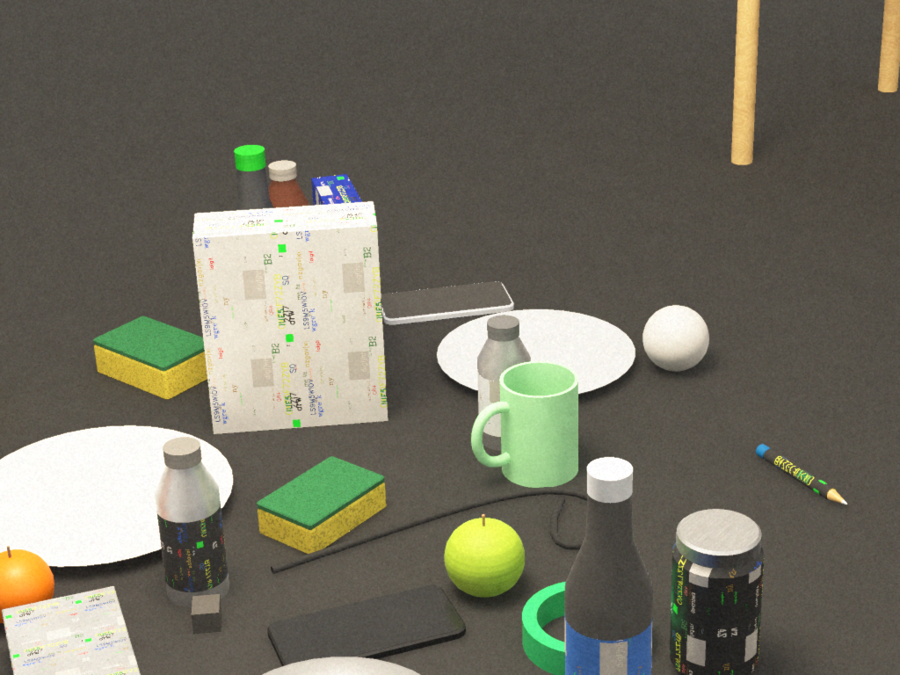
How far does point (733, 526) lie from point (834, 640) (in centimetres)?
14.9

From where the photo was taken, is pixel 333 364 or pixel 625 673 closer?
pixel 625 673

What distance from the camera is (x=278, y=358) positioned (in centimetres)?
163.8

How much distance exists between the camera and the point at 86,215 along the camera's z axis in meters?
2.194

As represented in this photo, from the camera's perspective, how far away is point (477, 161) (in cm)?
232.4

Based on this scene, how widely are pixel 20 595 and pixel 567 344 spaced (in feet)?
2.204

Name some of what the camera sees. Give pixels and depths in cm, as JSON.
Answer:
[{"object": "phone", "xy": [369, 627], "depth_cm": 136.1}]

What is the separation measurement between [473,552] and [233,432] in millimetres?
380

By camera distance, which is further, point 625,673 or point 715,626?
point 715,626

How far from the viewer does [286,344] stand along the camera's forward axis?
1633mm

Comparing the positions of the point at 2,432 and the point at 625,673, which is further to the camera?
the point at 2,432

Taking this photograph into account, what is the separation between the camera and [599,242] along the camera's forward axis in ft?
6.763

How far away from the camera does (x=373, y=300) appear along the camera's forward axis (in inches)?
63.84

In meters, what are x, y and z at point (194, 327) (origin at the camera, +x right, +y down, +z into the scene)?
(-0.279, -0.011, 1.886)

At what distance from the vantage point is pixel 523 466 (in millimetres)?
1553

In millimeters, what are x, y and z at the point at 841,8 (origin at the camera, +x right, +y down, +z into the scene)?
(667, -560, 2934)

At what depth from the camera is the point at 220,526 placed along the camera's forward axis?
1.396 meters

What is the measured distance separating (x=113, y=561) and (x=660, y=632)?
45.9 centimetres
